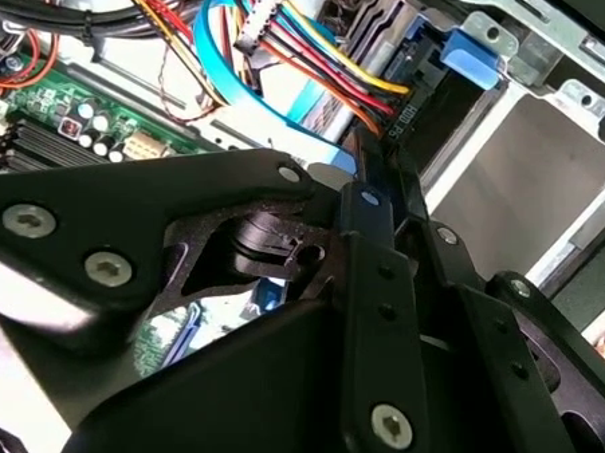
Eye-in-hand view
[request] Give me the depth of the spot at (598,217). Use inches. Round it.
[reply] The depth is 6 inches.
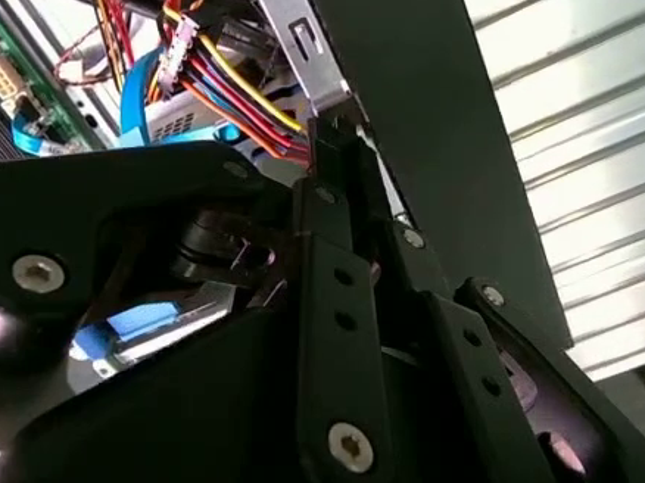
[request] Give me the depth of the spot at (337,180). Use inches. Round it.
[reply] The depth is 5 inches.
